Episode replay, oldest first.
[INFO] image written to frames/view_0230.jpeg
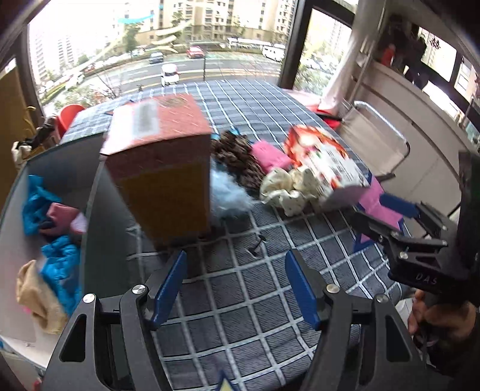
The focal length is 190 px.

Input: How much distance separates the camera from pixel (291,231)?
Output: 24.3 cm.
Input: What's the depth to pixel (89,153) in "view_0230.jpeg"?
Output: 20.0 cm.
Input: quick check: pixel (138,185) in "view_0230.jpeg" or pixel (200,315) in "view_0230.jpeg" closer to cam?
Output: Pixel (138,185) in "view_0230.jpeg".
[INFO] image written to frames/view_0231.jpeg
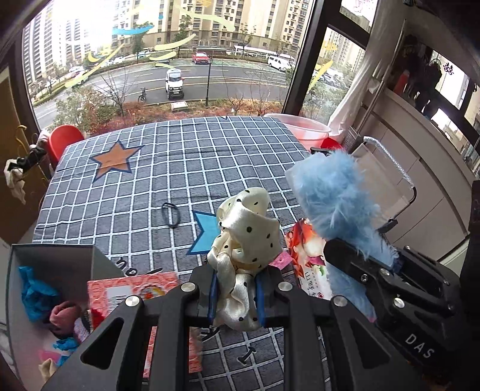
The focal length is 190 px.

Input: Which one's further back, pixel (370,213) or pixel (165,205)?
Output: Pixel (165,205).
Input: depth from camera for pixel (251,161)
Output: 43.4 cm.
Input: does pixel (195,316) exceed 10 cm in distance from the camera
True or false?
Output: False.
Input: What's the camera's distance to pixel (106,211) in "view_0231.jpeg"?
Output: 29.4 cm.
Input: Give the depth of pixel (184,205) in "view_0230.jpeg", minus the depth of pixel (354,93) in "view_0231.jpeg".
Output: -72.6 cm.
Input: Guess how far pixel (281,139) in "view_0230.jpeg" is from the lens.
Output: 36.6 cm.
